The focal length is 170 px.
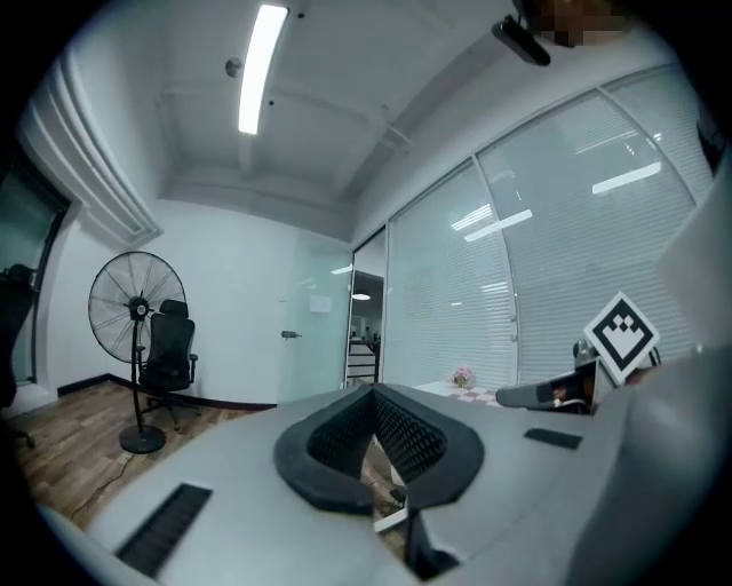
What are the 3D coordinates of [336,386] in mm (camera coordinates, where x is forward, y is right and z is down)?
(2082, -391, 1185)

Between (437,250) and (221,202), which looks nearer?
(437,250)

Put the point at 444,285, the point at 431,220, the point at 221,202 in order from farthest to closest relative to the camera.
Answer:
1. the point at 221,202
2. the point at 431,220
3. the point at 444,285

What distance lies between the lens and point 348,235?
2.664m

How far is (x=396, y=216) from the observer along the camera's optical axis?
5.727ft

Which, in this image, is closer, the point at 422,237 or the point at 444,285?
the point at 444,285

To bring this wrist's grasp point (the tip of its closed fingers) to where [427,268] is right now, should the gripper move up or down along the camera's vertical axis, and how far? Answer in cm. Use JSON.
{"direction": "up", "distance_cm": 25.9}

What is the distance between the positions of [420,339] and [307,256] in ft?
5.771

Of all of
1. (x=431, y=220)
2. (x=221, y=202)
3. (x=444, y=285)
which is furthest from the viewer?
(x=221, y=202)

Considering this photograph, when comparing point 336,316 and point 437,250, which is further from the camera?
point 336,316

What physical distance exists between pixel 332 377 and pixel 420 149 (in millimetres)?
2853

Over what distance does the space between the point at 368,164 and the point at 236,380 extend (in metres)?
3.262

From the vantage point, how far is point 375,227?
2.033 meters

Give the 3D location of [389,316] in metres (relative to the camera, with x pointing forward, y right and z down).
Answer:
(1.572, 0.207, 0.196)

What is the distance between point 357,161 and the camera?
2026 millimetres

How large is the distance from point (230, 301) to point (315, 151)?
222.5 cm

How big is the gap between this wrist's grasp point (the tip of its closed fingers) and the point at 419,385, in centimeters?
122.3

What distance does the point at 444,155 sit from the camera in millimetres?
1185

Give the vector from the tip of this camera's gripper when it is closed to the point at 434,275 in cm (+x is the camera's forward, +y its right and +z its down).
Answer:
(109.8, 48.0, -19.9)

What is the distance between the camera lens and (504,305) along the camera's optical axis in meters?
0.745

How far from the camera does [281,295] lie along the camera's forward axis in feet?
6.457

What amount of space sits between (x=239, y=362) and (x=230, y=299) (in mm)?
718

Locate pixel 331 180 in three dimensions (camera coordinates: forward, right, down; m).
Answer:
(2.453, -0.574, -1.848)

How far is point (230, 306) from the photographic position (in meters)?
1.662

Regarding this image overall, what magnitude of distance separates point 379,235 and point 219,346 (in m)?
2.298

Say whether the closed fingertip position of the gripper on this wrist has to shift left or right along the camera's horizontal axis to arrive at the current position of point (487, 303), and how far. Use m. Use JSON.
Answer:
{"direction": "right", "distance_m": 0.651}

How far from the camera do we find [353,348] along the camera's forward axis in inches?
95.22
